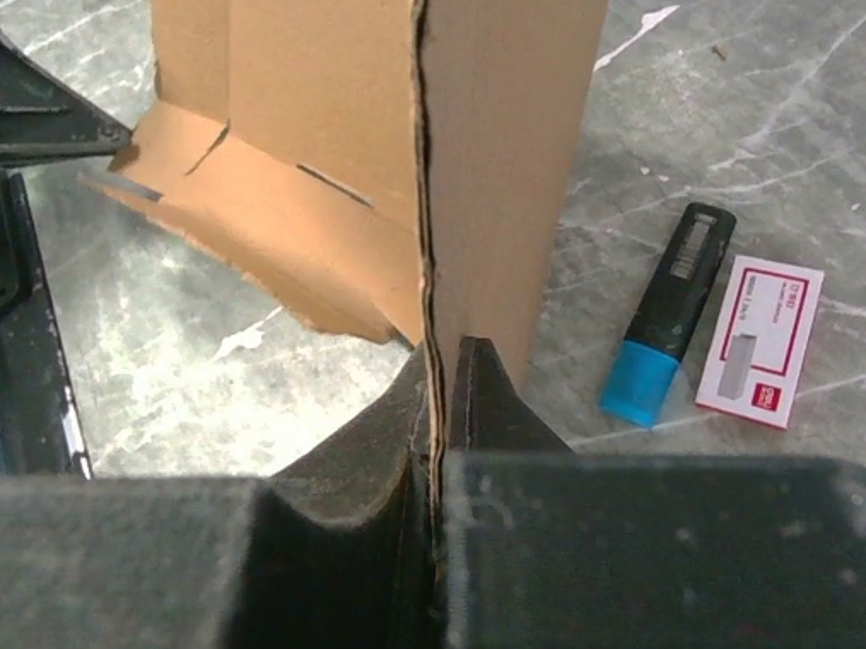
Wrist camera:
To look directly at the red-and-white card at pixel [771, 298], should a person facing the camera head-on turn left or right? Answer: left
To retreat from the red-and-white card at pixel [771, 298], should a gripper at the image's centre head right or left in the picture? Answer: left
